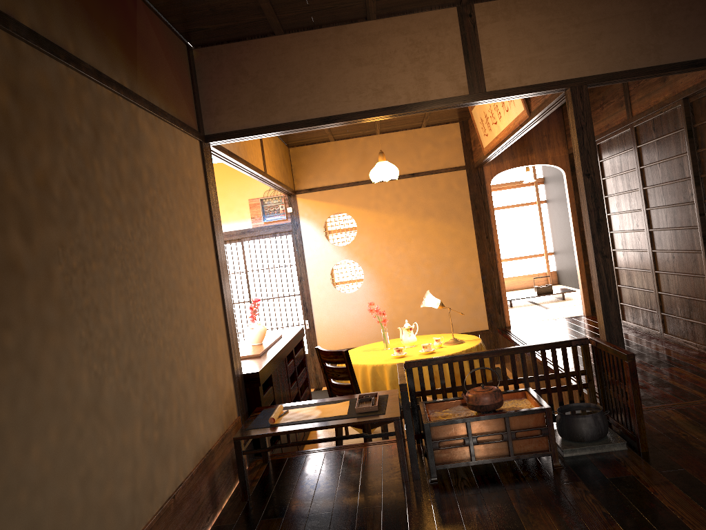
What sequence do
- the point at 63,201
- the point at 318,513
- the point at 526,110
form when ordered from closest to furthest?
the point at 63,201 < the point at 318,513 < the point at 526,110

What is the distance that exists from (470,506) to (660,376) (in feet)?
7.81

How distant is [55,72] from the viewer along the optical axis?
2.08m

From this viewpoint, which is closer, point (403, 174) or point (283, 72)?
point (283, 72)

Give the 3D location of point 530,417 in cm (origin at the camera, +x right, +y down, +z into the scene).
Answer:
(89, 85, 308)

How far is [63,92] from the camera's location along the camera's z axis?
6.93ft

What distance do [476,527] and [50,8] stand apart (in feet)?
8.40

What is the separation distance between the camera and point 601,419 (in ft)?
10.6

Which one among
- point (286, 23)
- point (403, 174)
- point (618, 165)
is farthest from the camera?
point (403, 174)

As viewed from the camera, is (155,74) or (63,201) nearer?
(63,201)

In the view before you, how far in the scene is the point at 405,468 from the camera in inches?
123

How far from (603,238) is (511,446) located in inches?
55.6

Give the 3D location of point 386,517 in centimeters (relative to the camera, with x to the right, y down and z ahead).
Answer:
(15, 122, 276)

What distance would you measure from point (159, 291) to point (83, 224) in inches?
26.5

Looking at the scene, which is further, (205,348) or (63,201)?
(205,348)

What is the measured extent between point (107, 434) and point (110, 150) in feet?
3.56

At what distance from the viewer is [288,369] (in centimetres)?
501

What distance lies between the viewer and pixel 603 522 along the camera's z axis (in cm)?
243

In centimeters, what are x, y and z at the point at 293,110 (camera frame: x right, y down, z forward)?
(-37, -85, 378)

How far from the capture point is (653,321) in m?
5.79

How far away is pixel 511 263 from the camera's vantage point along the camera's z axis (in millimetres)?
15872

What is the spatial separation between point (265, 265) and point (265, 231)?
1.97 m

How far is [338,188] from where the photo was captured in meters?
7.66
